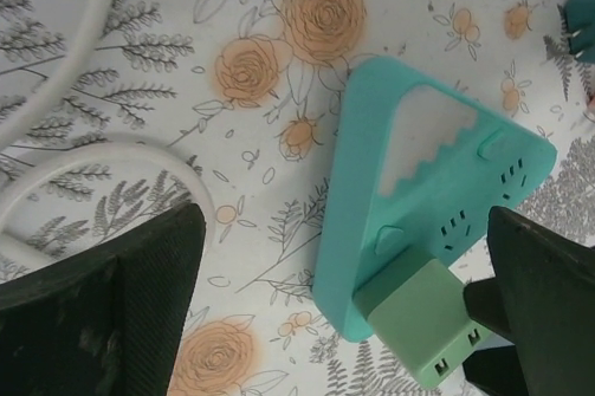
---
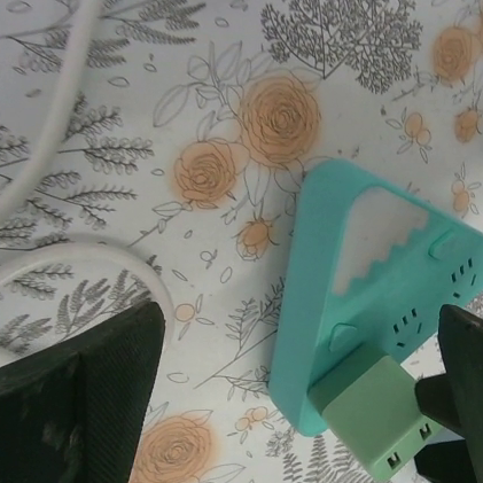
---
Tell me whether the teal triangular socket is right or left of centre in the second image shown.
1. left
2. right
2. right
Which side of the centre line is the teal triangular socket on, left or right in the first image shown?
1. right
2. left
1. right
